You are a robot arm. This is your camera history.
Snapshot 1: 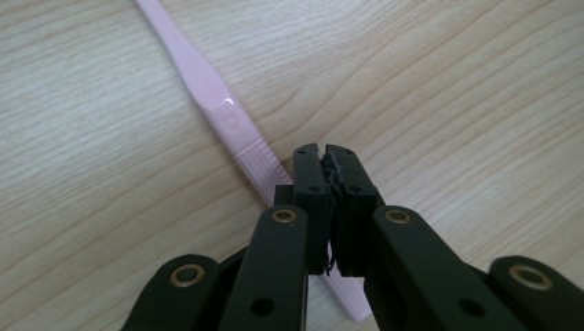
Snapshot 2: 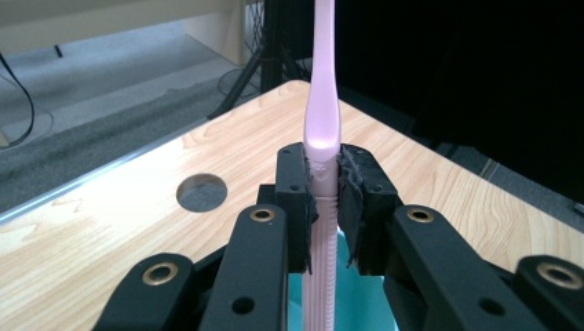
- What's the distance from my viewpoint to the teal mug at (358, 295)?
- 17.2cm.
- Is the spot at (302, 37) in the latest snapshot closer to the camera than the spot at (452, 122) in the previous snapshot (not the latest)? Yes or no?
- No.
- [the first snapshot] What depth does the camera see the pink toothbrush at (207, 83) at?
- 10.2cm.
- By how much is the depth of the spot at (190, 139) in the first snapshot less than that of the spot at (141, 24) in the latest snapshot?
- 123.1cm.
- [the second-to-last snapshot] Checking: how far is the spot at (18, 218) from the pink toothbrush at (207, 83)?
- 7.3cm.
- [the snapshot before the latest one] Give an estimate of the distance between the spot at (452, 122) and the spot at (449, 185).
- 2.8cm.
